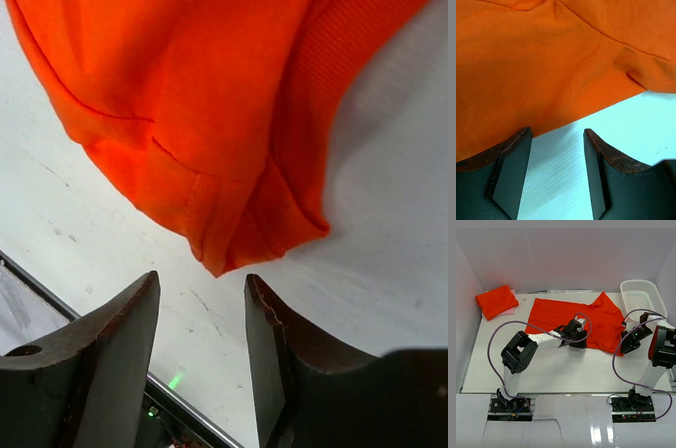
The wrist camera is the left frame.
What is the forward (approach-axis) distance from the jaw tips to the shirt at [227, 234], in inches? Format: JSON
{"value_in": 0.3}
